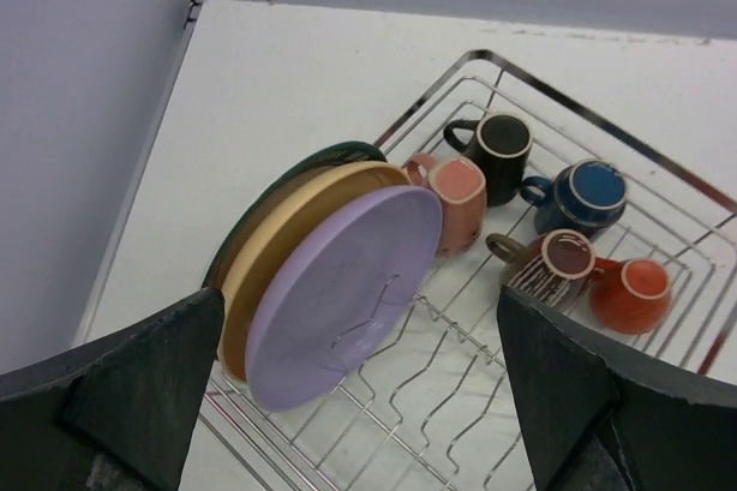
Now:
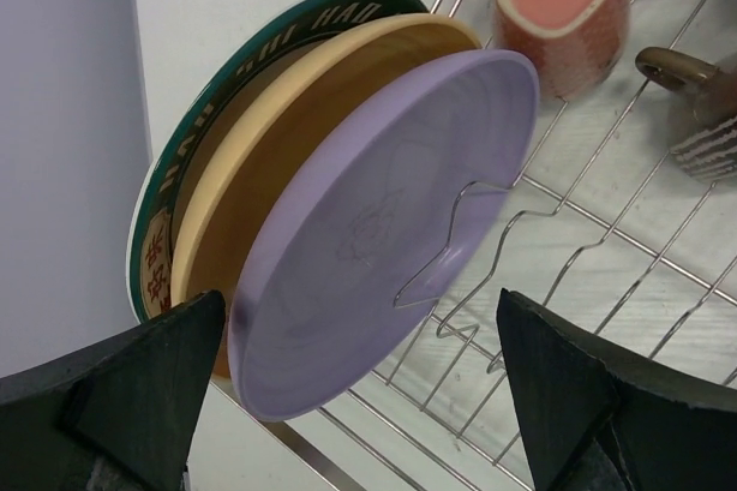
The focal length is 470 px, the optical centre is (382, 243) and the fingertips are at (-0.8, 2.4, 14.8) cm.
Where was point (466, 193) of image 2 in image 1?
[390, 286]
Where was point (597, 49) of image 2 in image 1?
[469, 222]
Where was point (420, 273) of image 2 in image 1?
[355, 329]
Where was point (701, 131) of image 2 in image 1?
[517, 273]
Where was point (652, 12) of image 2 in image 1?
[491, 227]
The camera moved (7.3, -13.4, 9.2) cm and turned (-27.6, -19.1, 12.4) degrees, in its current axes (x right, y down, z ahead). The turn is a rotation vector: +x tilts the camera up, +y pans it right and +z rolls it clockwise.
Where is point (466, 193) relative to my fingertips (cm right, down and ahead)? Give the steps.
In image 1: (390, 286)
Lens distortion: small
Without the rotation = (390, 286) rotated by (27.6, 19.1, -12.4) degrees = (546, 21)
Disparity in y = 21 − 193 = -172 px
Pixels from centre = 21 − 243 = -222 px
Depth = (focal length × move down − pixels from centre × move ahead) ÷ disparity = (470 × (-13.4) − (-222) × 9.2) ÷ (-172) = (-6298 − (-2042.4)) ÷ (-172) = -4255.6 ÷ (-172) = 24.7 cm
Right of the camera = (x − centre x) × depth ÷ focal length = (466 − 382) × 24.7 ÷ 470 = 4.4 cm
Down from the camera = (y − centre y) × depth ÷ focal length = (193 − 243) × 24.7 ÷ 470 = -2.6 cm
Offset = (right, down, depth) − fingertips = (4.4, -2.6, 24.7) − (-0.8, 2.4, 14.8) = (5.2, -5.0, 9.9) cm
Would the fingertips close on that exact spot? no
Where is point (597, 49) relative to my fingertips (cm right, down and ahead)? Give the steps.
In image 1: (469, 222)
Lens distortion: small
Without the rotation = (469, 222) rotated by (27.6, 19.1, -12.4) degrees = (646, -101)
Disparity in y = -101 − 49 = -150 px
Pixels from centre = -101 − 243 = -344 px
Depth = (focal length × move down − pixels from centre × move ahead) ÷ disparity = (470 × (-13.4) − (-344) × 9.2) ÷ (-150) = (-6298 − (-3164.8)) ÷ (-150) = -3133.2 ÷ (-150) = 20.9 cm
Right of the camera ≈ 9.7 cm
Down from the camera ≈ -8.7 cm
Offset = (right, down, depth) − fingertips = (9.7, -8.7, 20.9) − (-0.8, 2.4, 14.8) = (10.5, -11.1, 6.1) cm
Would the fingertips close on that exact spot? no
